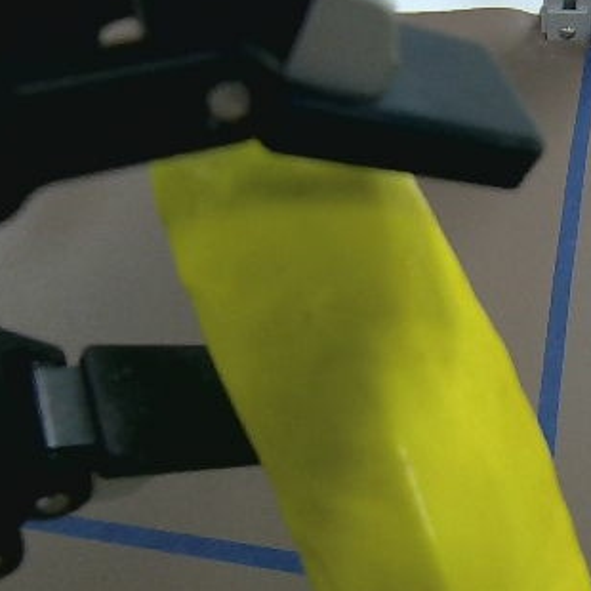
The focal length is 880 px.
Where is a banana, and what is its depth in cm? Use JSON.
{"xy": [361, 355], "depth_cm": 11.7}
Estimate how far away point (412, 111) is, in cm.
10.1
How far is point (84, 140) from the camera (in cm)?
9.3
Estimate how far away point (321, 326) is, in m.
0.117
